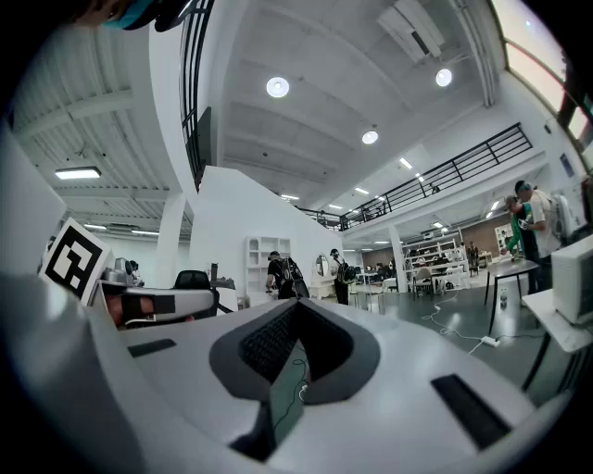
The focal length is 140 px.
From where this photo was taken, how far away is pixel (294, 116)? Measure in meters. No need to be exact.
The camera is 4.42 meters from pixel (294, 116).
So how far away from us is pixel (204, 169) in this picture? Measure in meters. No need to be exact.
3.03 meters from the camera.
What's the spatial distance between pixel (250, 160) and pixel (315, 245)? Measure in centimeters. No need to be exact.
roughly 553 centimeters
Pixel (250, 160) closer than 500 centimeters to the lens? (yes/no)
no
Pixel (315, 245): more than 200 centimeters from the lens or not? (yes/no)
yes
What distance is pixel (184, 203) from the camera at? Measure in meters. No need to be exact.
Roughly 2.09 meters.
